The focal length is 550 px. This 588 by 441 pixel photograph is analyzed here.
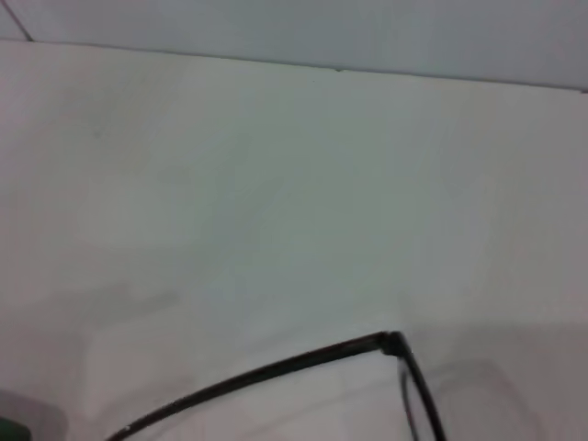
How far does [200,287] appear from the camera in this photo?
0.959 feet

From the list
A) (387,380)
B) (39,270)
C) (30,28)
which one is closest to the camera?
(387,380)

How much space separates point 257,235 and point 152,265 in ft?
0.198

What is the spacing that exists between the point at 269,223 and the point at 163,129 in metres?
0.113

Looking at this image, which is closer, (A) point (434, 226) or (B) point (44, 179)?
(A) point (434, 226)

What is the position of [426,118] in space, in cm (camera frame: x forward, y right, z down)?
(32.9, 7.4, -6.1)

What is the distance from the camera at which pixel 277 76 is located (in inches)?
14.69

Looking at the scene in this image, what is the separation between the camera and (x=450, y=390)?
239 mm

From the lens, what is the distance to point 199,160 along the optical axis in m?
0.345

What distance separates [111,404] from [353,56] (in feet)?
0.791

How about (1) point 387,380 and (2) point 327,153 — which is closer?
(1) point 387,380

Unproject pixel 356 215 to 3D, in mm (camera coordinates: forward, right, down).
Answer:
(300, 30, -3)

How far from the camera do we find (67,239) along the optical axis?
328 mm

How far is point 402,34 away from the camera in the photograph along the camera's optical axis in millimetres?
321

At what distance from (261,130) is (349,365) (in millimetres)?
162

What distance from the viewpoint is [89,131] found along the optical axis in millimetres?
380

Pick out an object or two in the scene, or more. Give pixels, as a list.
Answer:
- glasses (277, 372)

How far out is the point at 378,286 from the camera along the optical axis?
0.896 feet
